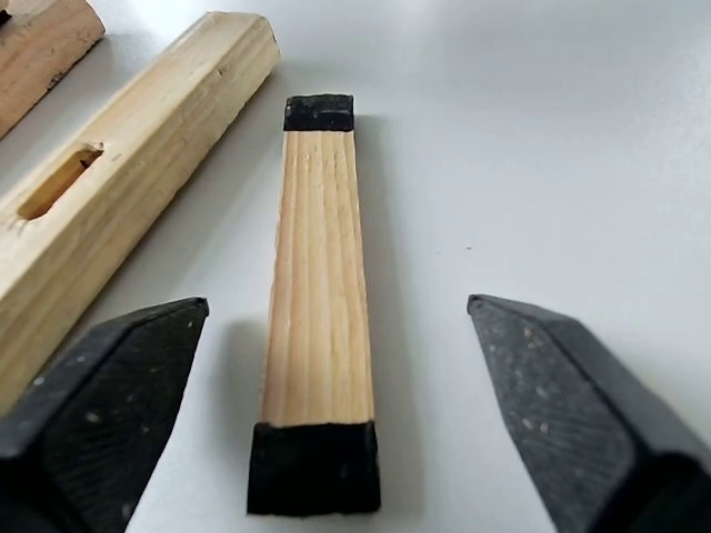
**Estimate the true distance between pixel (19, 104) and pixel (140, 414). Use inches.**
Approximately 6.8 inches

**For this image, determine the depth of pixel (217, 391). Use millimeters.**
Approximately 92 millimeters

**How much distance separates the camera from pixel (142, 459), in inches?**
Approximately 2.7 inches

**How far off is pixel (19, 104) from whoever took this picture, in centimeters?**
Approximately 14.9 centimeters

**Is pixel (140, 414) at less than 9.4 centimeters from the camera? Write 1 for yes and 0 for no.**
1

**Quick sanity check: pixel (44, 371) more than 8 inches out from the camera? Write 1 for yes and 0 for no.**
0

